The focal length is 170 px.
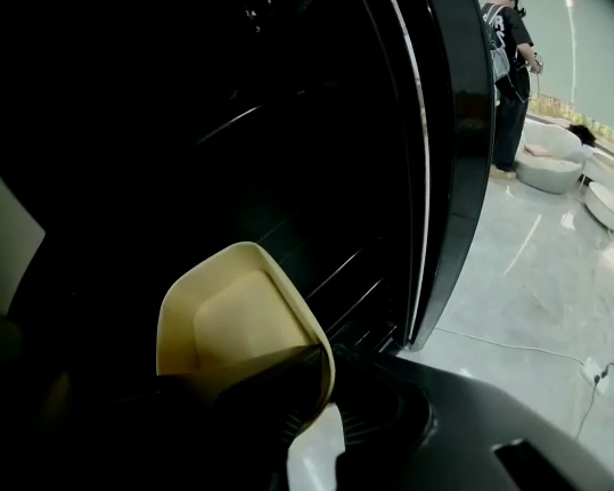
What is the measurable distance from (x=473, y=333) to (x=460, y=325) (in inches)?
2.76

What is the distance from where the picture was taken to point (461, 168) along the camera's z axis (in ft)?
0.34

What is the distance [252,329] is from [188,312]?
0.07 meters

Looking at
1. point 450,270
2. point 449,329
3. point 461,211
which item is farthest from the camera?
point 449,329

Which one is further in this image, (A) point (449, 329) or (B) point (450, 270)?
(A) point (449, 329)

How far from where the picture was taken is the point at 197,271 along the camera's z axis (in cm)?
16.2

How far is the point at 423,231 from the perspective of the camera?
17.7 centimetres

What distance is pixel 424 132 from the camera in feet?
0.35

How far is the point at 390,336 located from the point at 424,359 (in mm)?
274

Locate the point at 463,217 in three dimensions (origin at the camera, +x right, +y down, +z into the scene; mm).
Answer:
(153, -32, 131)

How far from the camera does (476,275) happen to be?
0.65 m

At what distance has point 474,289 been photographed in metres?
0.61

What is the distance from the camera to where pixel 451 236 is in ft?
0.49

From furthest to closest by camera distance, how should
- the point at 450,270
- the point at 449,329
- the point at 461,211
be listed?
the point at 449,329, the point at 450,270, the point at 461,211

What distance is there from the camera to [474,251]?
732 millimetres

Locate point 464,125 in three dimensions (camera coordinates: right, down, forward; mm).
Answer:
(108, -89, 81)

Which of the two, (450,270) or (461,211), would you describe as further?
(450,270)

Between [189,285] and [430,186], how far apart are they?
0.847 ft

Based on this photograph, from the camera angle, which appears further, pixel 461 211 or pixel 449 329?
pixel 449 329

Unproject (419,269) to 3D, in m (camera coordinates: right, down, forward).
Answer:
(0.169, 0.034, 0.224)

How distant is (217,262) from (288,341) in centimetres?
10.3

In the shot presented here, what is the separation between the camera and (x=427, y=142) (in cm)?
11.2
